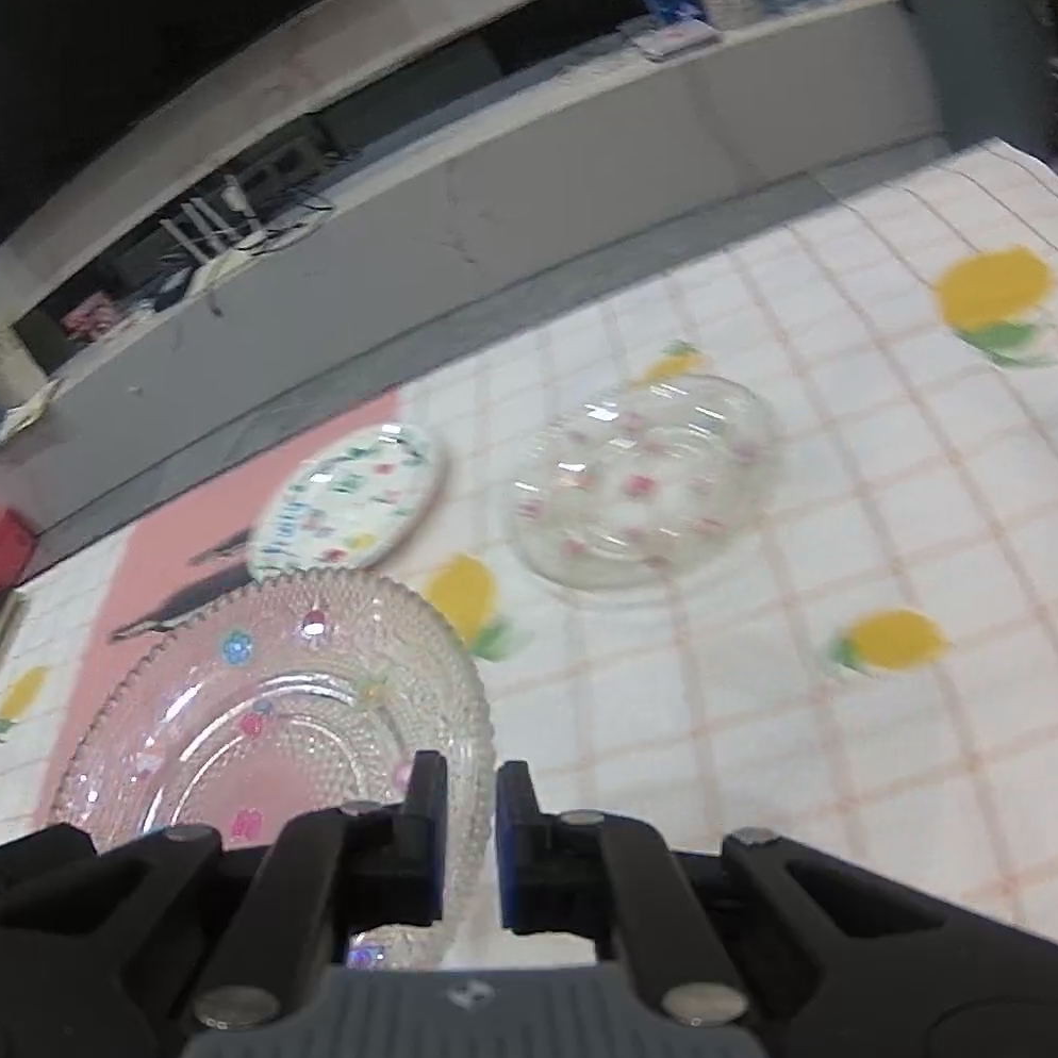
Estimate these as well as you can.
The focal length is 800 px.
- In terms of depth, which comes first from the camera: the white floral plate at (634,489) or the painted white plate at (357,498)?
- the white floral plate
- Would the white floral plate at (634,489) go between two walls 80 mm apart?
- nope
